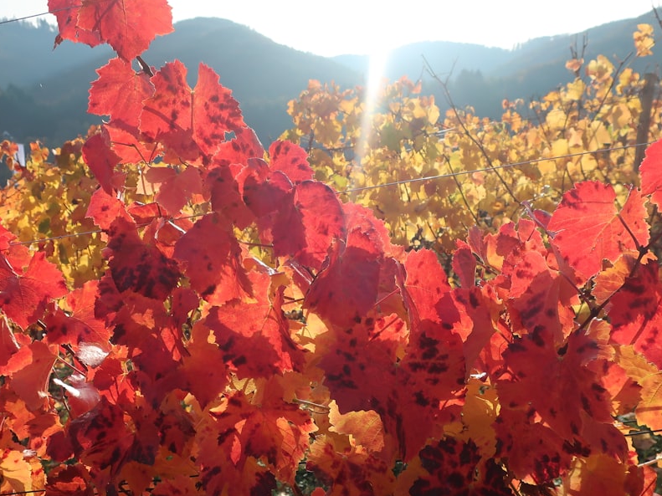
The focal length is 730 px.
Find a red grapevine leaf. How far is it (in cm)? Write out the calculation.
Pixel: (560, 395)
Edge pixels: (513, 343), (618, 457)
Size in pixels = √((618 - 513)² + (457 - 343)²) = 155 px
Actual size ≈ 12.5 cm
Distance = focal length × actual size / size in pixels = 730 × 12.5 / 155 = 58.9 cm
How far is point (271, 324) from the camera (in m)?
0.60
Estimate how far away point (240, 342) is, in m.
0.59
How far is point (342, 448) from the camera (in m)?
0.71
